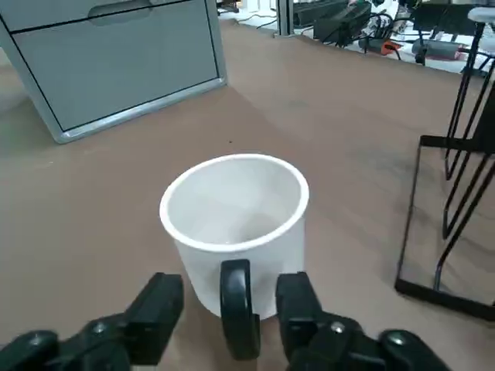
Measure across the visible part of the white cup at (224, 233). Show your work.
Real size: about 7.9 cm
Edges: (167, 231), (303, 238)
Size in pixels = sqrt((303 - 167)^2 + (238 - 231)^2) = 136 px
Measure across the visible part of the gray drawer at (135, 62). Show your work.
Real size: about 30.7 cm
Edges: (37, 82), (212, 47)
Size in pixels = sqrt((212 - 37)^2 + (82 - 47)^2) = 178 px
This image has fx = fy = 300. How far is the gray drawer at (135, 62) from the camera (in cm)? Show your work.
Depth = focal length * real size / size in pixels = 300 * 30.7 / 178 = 51.7 cm
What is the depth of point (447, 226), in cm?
25.6
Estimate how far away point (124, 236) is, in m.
0.295
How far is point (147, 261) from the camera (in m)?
0.266
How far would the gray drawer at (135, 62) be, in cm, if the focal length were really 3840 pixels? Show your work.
Depth = focal length * real size / size in pixels = 3840 * 30.7 / 178 = 662.3 cm
